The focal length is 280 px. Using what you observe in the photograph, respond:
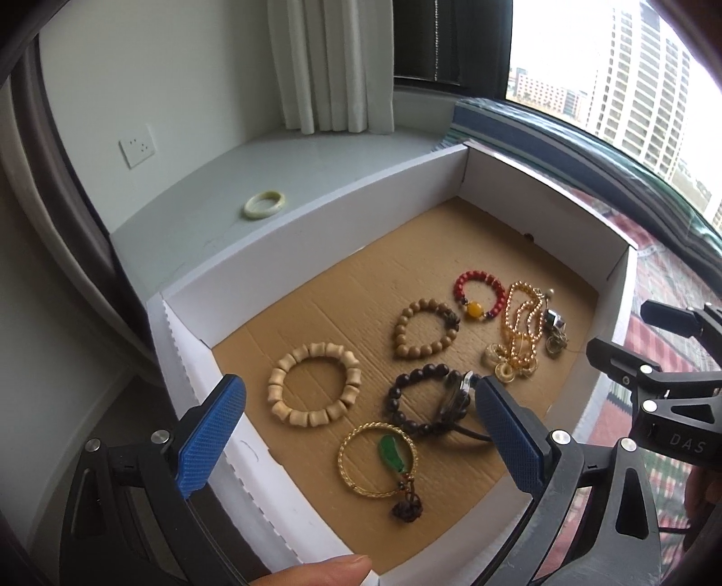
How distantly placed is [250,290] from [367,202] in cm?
16.3

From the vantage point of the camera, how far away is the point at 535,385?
23.4 centimetres

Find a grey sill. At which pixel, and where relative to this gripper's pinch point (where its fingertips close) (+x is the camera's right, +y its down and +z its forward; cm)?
(226, 180), offset (-30.7, -30.7, 42.2)

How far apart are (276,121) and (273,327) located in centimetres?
77.8

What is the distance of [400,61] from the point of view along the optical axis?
64.4 centimetres

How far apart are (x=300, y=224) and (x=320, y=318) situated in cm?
10.1

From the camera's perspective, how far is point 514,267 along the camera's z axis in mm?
333

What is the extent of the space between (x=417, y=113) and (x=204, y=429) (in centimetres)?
81.5

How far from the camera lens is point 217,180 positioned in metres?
0.562

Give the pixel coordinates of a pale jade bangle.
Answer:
(265, 204)

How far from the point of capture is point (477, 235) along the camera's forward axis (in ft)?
1.220

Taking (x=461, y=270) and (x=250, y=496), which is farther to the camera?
(x=461, y=270)

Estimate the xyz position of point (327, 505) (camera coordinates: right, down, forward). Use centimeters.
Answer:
(-2.6, 17.1, 18.3)

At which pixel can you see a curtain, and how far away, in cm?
[330, 63], 52.0 cm

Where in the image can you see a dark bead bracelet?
(420, 401)

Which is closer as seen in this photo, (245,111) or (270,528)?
(270,528)

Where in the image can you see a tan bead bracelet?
(424, 331)

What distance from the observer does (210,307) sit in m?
0.249

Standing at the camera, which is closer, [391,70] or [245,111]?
[391,70]

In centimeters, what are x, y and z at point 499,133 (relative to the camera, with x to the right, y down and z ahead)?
(34.2, -40.1, 52.8)

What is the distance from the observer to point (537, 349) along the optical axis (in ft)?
0.849

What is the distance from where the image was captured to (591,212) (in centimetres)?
26.1

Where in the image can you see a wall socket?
(136,145)
